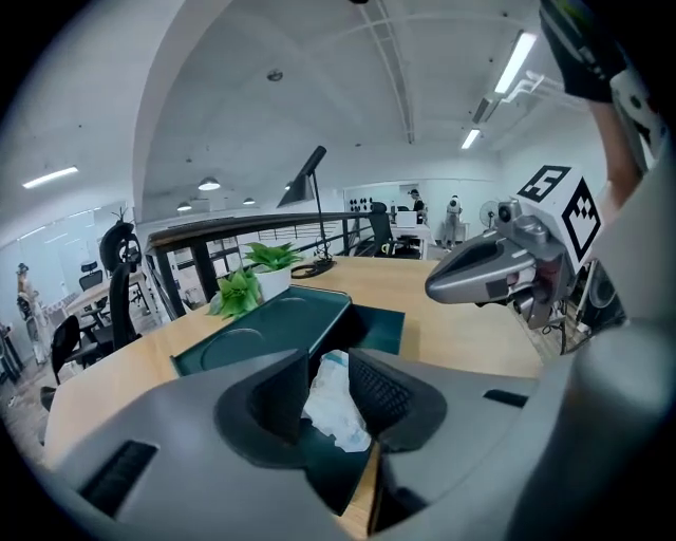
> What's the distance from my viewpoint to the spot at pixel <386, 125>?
11.4 ft
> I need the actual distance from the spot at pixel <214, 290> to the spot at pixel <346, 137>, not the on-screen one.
17.7 ft
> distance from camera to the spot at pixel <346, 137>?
13.1 ft
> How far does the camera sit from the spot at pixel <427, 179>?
15.2 ft
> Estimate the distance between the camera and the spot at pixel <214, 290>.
1.8 ft
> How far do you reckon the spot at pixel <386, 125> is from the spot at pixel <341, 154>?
6.1 ft
